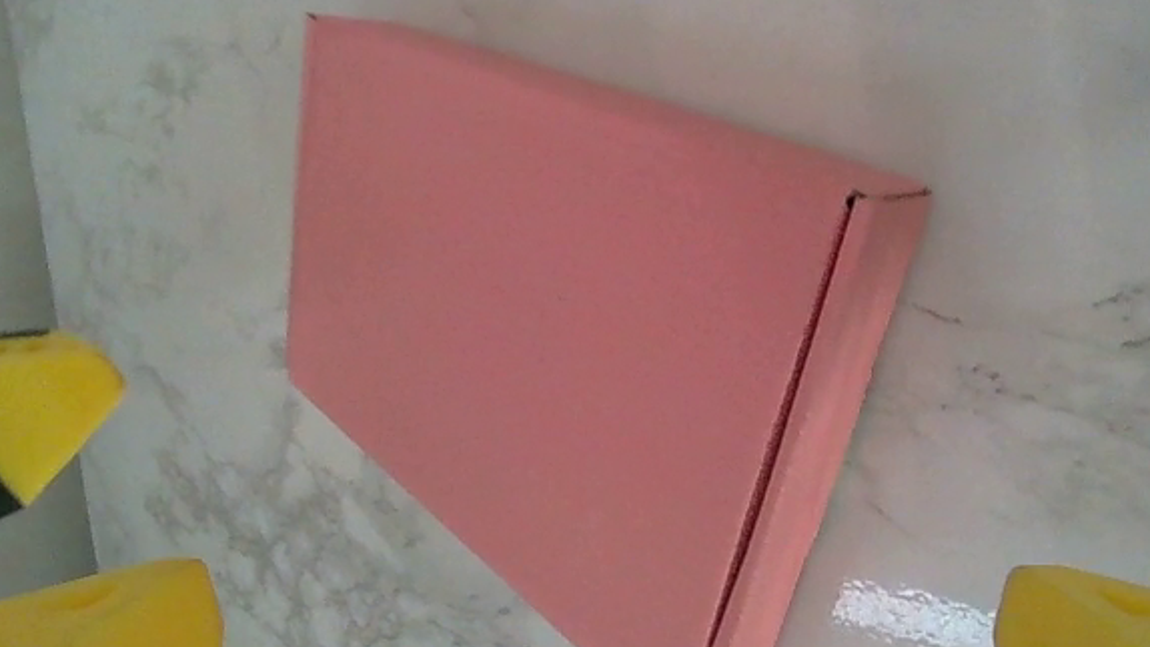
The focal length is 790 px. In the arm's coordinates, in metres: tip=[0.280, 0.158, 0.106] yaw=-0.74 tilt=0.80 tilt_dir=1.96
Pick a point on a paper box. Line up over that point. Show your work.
Paper box: at (563, 353)
Going straight down, the gripper lands at: (924, 437)
Gap right in the image ≈ -0.073 m
Gap up in the image ≈ 0.012 m
Image right, in the arm's axes = (cos(yaw), sin(yaw)) = (cos(-0.74), sin(-0.74)) = (0.738, -0.674)
Image up, in the arm's axes = (-sin(yaw), cos(yaw)) = (0.674, 0.738)
Move = gap right × image right + gap up × image up = -0.073 × (0.738, -0.674) + 0.012 × (0.674, 0.738) = (-0.046, 0.058) m
New position = tip + move = (0.280, 0.158) + (-0.046, 0.058) = (0.234, 0.216) m
Distance to move = √((-0.046)² + 0.058²) = 0.074 m
Lined up already (within 0.02 m)? 0.074 ≥ 0.02, so no
